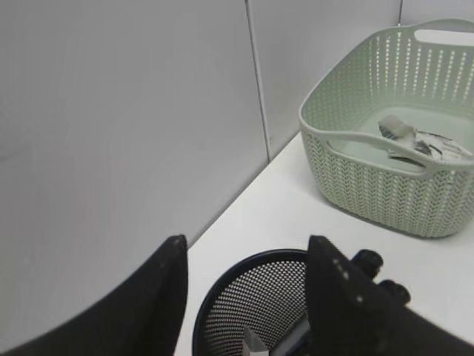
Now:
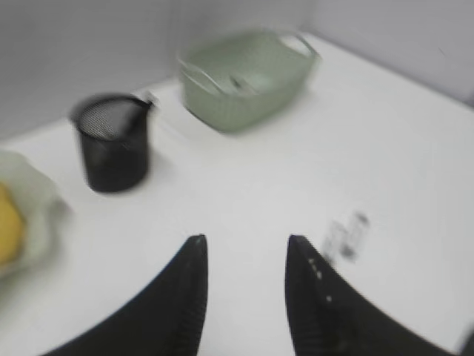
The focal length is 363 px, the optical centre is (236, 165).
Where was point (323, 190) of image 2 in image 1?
out of view
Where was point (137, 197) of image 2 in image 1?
out of view
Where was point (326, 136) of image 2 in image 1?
out of view
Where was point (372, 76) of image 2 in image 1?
out of view
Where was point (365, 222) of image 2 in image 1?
out of view
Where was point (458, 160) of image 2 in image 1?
out of view
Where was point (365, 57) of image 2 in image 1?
out of view
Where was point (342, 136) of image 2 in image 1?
out of view
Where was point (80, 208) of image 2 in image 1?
out of view
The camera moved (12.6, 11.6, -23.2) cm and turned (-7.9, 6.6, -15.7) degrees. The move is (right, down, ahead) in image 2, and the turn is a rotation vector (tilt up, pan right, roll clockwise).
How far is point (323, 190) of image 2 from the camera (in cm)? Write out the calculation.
In image 1: out of view, so can't triangulate
Depth: about 47.1 cm
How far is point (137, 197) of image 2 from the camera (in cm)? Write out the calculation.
In image 1: out of view, so can't triangulate
Depth: about 43.5 cm
